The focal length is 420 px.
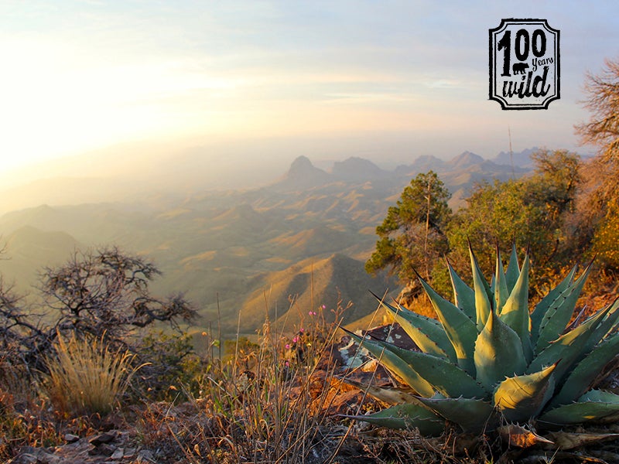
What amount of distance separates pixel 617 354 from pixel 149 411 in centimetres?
308

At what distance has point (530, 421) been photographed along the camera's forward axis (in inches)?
88.5

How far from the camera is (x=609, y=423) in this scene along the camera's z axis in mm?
2314

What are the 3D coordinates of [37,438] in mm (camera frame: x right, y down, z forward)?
(-2326, 1770, 3623)

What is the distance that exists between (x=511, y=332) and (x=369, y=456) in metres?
1.09

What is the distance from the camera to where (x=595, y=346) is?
251 cm

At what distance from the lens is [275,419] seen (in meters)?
2.33

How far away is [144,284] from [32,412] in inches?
394

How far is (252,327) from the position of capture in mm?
70438

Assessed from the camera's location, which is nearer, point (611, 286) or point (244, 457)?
point (244, 457)

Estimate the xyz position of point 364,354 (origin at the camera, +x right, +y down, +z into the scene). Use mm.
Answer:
(610, 1353, 4672)

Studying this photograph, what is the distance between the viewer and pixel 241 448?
7.99 ft

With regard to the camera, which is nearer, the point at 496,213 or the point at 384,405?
the point at 384,405

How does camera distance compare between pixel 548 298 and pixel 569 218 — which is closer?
pixel 548 298

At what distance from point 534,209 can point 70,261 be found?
1477cm

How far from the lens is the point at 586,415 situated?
2230mm

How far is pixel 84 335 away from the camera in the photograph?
813 centimetres

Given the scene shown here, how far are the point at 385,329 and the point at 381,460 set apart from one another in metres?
2.93

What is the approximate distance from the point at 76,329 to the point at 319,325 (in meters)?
6.38

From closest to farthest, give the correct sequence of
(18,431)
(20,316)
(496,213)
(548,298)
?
(548,298), (18,431), (20,316), (496,213)

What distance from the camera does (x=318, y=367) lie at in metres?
4.33

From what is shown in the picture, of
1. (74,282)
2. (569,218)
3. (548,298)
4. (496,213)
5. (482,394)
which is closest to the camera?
(482,394)

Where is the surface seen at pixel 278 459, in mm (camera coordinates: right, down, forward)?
(-161, 1167, 2170)
